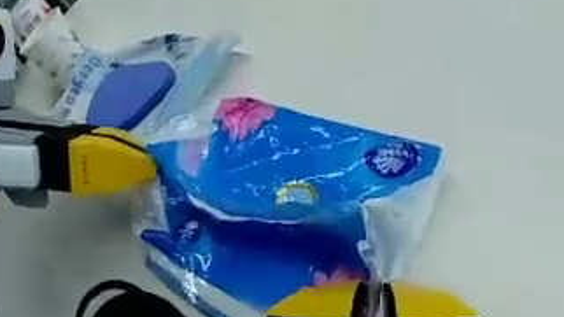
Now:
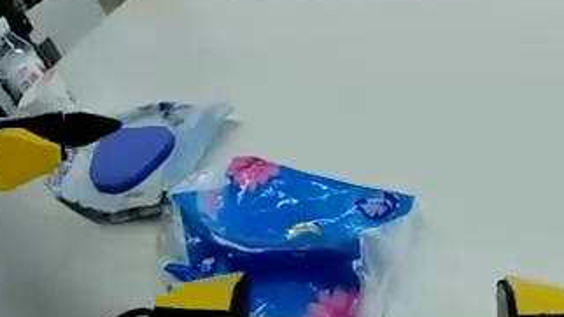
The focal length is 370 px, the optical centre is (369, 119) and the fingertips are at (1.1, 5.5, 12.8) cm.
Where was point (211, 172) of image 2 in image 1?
[193, 117]
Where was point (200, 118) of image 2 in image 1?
[203, 51]
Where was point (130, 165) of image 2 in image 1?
[125, 108]
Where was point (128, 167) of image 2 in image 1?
[123, 110]
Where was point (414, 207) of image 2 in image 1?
[440, 163]
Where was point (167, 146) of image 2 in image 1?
[165, 84]
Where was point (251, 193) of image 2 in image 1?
[240, 142]
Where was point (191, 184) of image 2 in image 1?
[171, 132]
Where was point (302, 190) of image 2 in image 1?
[300, 137]
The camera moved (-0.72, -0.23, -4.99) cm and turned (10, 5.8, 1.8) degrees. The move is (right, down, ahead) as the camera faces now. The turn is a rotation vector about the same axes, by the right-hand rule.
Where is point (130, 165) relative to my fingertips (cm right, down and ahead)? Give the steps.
Same point in image 1: (125, 108)
Lens distortion: large, but it has little effect on this depth
With the camera's turn undone = (125, 108) rotated by (-10, -5.8, -1.8) degrees = (64, 184)
Disparity in x = 64 - 130 = -66 px
Pixels from centre = 64 - 369 = -305 px
Depth = (focal length * move right - pixels from centre * move ahead) / disparity = (370 * (-0.72) - (-305) * (-4.99)) / (-66) = (-266.4 - 1521.95) / (-66) = -1788.35 / (-66) = 27.1 cm
Right of the camera: about -20.8 cm
Down from the camera: about 4.0 cm
Offset = (right, down, depth) - fingertips = (-20.8, 4.0, 27.1) - (1.1, 5.5, 12.8) = (-21.9, -1.5, 14.3) cm
If I closed now, would that point be between the fingertips? no
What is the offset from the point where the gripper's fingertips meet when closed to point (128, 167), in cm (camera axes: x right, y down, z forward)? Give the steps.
Same point in image 1: (123, 110)
Lens distortion: large, but it has little effect on this depth
With the camera's turn undone = (123, 110) rotated by (-10, -5.8, -1.8) degrees = (62, 186)
Disparity in x = 62 - 128 = -66 px
Pixels from centre = 62 - 369 = -307 px
Depth = (focal length * move right - pixels from centre * move ahead) / disparity = (370 * (-0.72) - (-307) * (-4.99)) / (-66) = (-266.4 - 1531.93) / (-66) = -1798.33 / (-66) = 27.2 cm
Right of the camera: about -21.1 cm
Down from the camera: about 4.2 cm
Offset = (right, down, depth) - fingertips = (-21.1, 4.2, 27.2) - (1.1, 5.5, 12.8) = (-22.2, -1.3, 14.4) cm
If I closed now, would that point be between the fingertips? no
